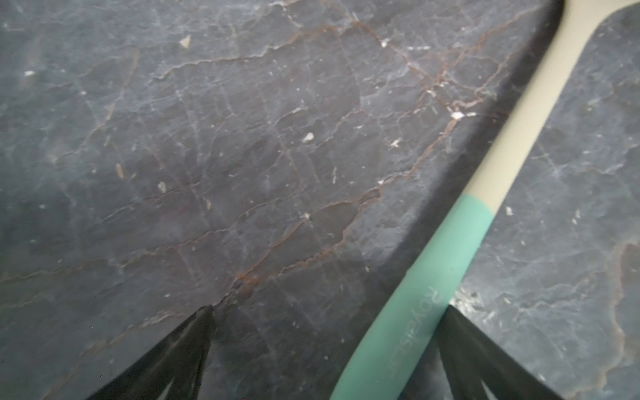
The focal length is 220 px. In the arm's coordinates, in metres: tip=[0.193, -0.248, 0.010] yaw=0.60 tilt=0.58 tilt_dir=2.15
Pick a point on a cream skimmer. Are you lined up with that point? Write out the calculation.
Cream skimmer: at (446, 248)
Spot straight below the gripper: (323, 319)
Offset right in the picture ≈ 0.050 m
Offset up in the picture ≈ 0.029 m
Picture right, in the arm's axes = (cos(yaw), sin(yaw)) = (cos(0.60), sin(0.60)) = (0.825, 0.565)
Picture up, in the arm's axes = (-sin(yaw), cos(yaw)) = (-0.565, 0.825)
Move = offset right × picture right + offset up × picture up = 0.050 × (0.825, 0.565) + 0.029 × (-0.565, 0.825) = (0.025, 0.052) m
Goal = tip + move = (0.193, -0.248) + (0.025, 0.052) = (0.218, -0.196) m
Distance to move = √(0.025² + 0.052²) = 0.058 m
Lined up (within 0.02 m)? 0.058 ≥ 0.02, so no
